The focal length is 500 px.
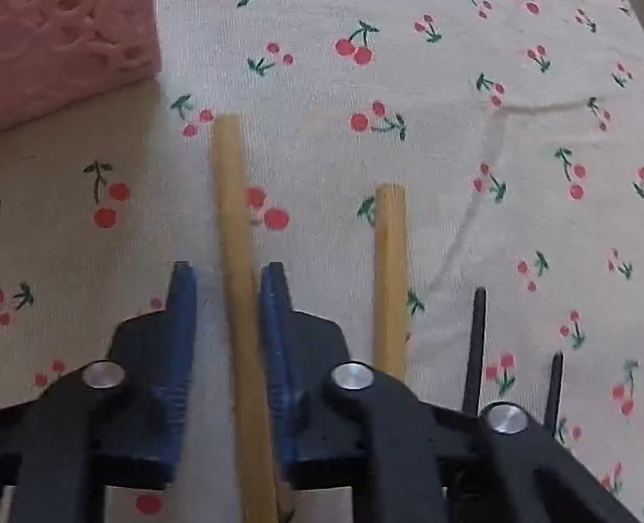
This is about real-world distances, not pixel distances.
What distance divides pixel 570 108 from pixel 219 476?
0.168 m

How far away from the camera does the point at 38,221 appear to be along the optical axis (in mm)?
120

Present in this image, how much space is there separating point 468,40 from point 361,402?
5.40 inches

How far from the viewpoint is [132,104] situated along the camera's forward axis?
132 mm

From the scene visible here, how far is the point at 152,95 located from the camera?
134mm

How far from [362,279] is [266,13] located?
8.9 cm

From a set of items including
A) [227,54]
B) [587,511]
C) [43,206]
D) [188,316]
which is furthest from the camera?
[227,54]

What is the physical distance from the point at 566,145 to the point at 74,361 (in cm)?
17.0

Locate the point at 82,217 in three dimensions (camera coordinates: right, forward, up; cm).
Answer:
(-6.3, 12.3, 1.0)

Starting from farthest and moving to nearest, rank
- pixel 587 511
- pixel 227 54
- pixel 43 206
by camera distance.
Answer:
1. pixel 227 54
2. pixel 43 206
3. pixel 587 511

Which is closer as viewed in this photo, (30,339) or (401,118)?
(30,339)

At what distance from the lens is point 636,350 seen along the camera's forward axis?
153mm

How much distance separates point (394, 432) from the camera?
74 millimetres

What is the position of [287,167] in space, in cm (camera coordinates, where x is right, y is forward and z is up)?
(-0.9, 13.8, 2.6)

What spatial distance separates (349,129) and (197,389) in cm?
8.4

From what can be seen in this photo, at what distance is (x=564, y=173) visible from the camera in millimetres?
160

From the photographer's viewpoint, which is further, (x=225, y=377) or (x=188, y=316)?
(x=225, y=377)

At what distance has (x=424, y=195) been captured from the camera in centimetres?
14.6

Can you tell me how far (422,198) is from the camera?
0.478 feet

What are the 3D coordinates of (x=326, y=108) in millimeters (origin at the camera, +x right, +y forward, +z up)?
(2, 145, 45)

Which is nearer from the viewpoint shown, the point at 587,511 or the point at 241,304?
the point at 587,511

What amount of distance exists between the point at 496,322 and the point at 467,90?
7.5cm

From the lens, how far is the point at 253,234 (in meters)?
0.132
